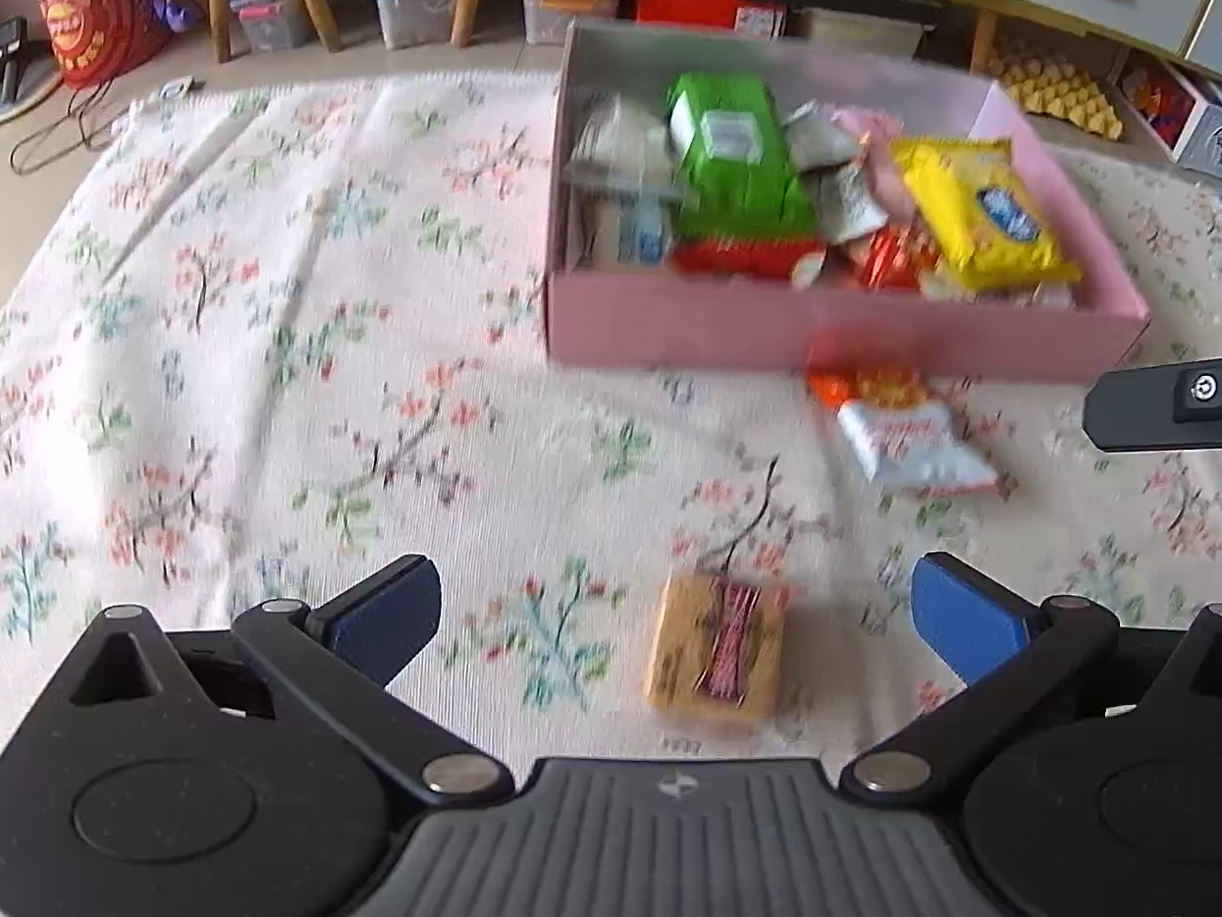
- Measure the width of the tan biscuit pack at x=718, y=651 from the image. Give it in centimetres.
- Approximately 3.5 centimetres.
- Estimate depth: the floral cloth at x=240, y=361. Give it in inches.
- Approximately 9.7 inches.
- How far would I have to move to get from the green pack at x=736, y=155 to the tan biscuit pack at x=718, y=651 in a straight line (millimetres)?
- Approximately 188 millimetres.
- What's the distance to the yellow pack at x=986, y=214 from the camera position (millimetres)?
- Approximately 280 millimetres.
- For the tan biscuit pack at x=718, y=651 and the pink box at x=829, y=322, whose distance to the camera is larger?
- The pink box.
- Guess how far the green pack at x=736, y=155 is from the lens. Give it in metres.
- Approximately 0.279 metres.
